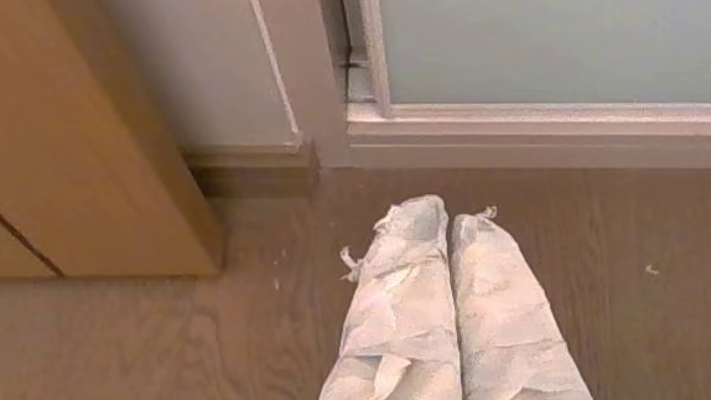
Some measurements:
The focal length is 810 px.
The spot at (602, 161) is at a depth of 33 inches.
In this photo, of the spot at (6, 346) and the spot at (515, 11), the more distant one is the spot at (6, 346).
The spot at (467, 133) sits 32 inches from the camera.
A straight line from the spot at (136, 301) to the spot at (6, 346) would be 5 inches long.
From the spot at (467, 133) to the spot at (709, 209) it is 10 inches.
The scene depth at the spot at (709, 209) is 32 inches.
The depth of the spot at (265, 167) is 32 inches.
